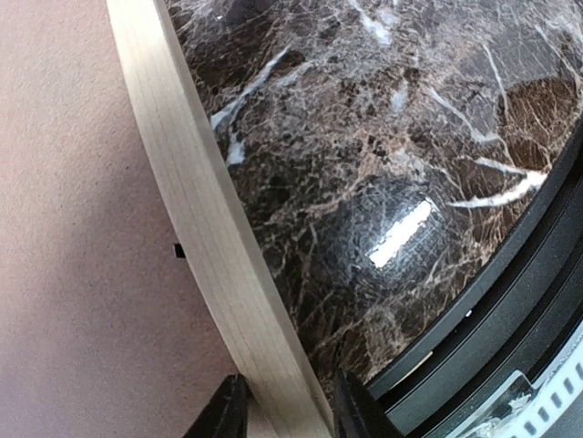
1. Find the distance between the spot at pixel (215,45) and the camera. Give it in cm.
11.1 cm.
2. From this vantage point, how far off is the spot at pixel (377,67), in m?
0.109 m.
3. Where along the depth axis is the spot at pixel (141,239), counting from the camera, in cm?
9.7 cm.
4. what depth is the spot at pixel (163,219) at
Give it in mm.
96 mm.
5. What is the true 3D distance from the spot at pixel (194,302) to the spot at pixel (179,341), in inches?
0.6 in.
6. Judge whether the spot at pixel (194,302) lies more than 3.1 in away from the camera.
Yes.
